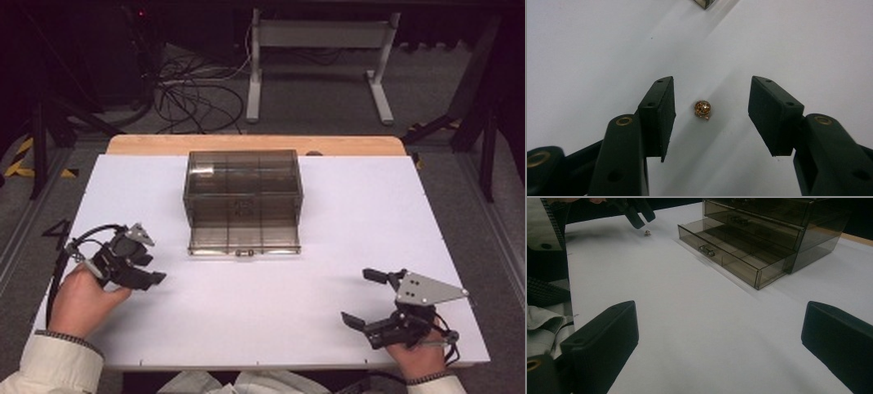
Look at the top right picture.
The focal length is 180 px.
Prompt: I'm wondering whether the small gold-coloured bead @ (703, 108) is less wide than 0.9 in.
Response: yes

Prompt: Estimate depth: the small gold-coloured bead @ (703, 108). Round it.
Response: 13 cm

